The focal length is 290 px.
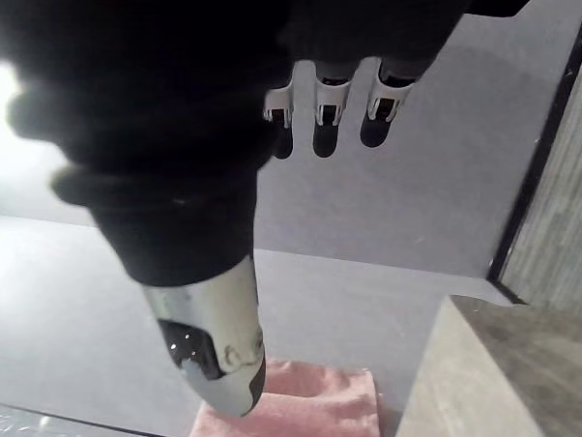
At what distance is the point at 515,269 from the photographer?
1.086 metres

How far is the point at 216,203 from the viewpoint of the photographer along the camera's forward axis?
62mm

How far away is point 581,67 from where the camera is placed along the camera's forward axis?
88.3 centimetres

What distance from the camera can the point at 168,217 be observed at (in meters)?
0.061

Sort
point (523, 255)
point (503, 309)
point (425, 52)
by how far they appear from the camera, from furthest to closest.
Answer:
point (523, 255)
point (503, 309)
point (425, 52)

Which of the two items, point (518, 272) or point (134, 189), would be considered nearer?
point (134, 189)

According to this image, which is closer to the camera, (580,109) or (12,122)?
(12,122)

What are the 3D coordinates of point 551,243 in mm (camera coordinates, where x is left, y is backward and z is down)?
(-822, -948, 78)

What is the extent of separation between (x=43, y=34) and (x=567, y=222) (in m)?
1.214

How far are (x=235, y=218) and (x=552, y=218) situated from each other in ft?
3.995

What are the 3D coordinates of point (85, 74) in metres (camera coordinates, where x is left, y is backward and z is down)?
(0.031, -0.044, -0.022)

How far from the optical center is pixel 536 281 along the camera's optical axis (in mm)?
990

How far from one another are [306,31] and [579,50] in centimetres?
131.9

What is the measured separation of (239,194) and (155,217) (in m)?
0.018

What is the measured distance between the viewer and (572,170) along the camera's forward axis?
0.890 metres

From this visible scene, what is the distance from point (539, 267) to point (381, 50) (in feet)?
4.031

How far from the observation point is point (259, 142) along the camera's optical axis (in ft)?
0.203

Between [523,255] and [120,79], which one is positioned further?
[523,255]

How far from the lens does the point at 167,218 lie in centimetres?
6.1

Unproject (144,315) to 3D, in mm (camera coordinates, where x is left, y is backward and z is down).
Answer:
(460, -894, 306)

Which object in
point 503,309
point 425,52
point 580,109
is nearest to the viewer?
point 425,52

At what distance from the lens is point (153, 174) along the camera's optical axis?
5.4 cm

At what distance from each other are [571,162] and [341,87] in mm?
1091
